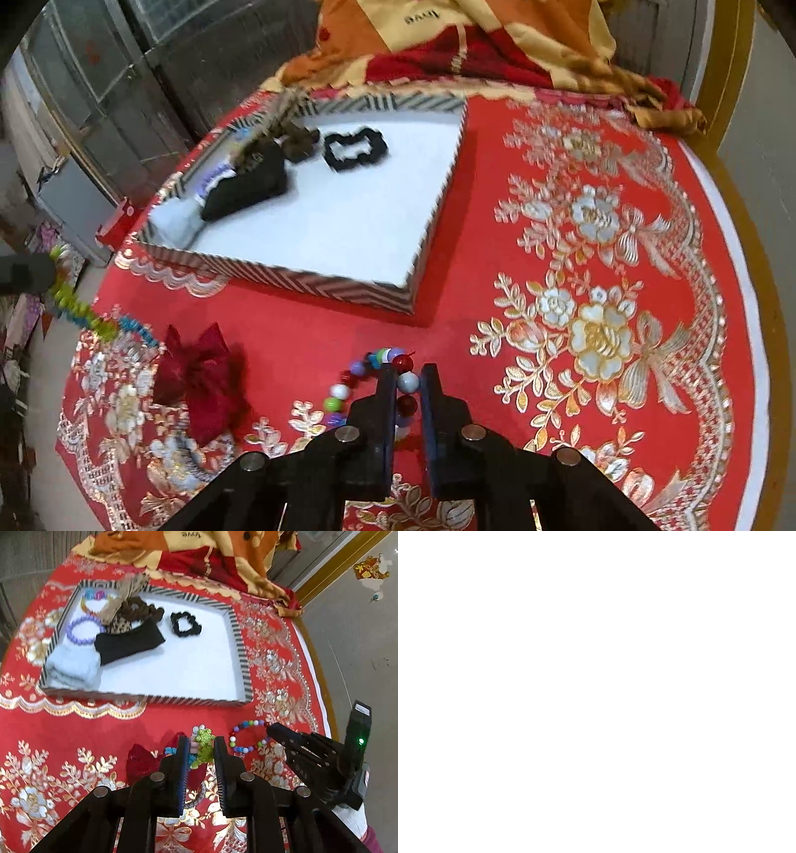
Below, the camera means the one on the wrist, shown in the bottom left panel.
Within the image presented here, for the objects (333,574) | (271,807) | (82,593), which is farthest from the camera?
(333,574)

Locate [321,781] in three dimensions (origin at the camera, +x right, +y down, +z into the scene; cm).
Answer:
(13.9, 10.0, 15.6)

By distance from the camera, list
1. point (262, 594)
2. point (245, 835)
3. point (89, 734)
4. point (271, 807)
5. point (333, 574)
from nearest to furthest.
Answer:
point (271, 807) → point (89, 734) → point (245, 835) → point (262, 594) → point (333, 574)

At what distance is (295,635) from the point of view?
53.9cm

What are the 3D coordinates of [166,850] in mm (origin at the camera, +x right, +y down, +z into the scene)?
(-47, 231, 191)

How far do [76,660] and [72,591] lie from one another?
212 mm

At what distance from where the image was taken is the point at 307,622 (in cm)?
80.6

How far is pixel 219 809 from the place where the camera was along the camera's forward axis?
24.6 cm

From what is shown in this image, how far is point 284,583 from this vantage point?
0.745m

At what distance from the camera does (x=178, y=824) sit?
0.216 meters

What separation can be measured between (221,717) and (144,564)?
412mm

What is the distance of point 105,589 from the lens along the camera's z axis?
0.960ft

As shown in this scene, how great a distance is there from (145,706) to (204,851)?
9.81 inches

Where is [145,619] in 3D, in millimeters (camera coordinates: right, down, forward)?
(-95, -129, 302)

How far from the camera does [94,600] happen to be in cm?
28.8

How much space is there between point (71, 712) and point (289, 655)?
519 mm

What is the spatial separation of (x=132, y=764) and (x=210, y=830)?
6.28 inches

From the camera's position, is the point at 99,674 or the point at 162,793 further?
the point at 99,674

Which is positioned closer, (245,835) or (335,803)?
(335,803)

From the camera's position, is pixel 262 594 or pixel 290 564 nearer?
pixel 262 594

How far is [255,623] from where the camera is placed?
460 mm

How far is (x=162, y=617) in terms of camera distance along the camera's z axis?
0.314 meters

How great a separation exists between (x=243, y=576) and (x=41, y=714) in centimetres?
60.9
